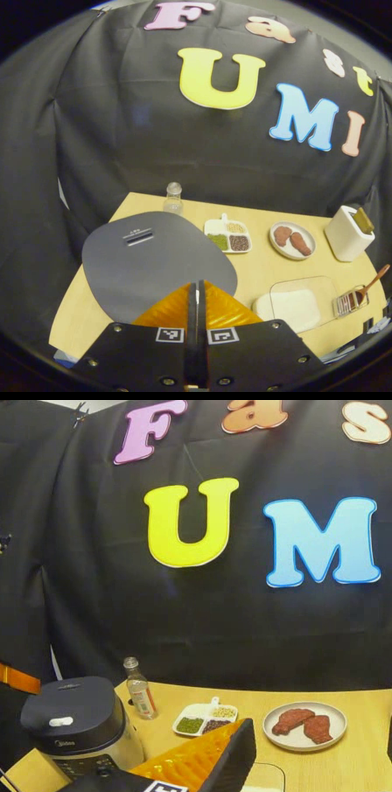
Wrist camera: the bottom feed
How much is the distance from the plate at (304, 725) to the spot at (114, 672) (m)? roughly 0.706 m
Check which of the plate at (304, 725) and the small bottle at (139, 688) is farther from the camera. the small bottle
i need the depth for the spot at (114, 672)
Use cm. roughly 100.1 cm
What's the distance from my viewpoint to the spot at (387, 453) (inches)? roughly 27.1 in
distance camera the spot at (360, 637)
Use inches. roughly 30.5 in
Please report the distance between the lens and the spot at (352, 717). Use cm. roughly 58.1 cm
